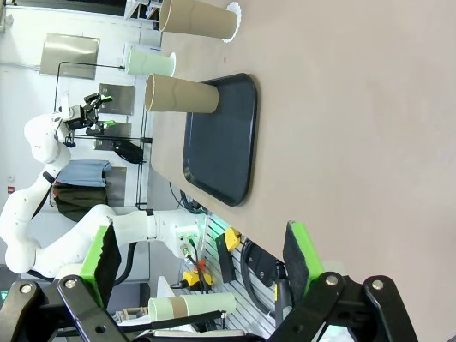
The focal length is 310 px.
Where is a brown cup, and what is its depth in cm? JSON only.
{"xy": [169, 93], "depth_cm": 65.0}
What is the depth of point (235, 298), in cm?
85.5
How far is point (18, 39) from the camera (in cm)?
376.8
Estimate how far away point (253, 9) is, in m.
0.586
